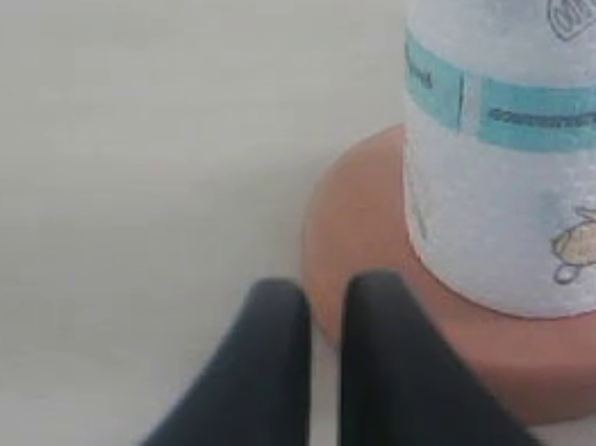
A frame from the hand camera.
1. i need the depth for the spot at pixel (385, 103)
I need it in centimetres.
46.2 centimetres
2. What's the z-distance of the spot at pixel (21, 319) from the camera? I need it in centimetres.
37.7 centimetres
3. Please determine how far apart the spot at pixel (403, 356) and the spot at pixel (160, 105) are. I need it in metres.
0.379 metres
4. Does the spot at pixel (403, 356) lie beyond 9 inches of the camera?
nope
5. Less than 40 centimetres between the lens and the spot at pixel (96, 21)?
nope
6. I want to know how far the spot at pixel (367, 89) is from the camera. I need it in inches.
18.5 inches
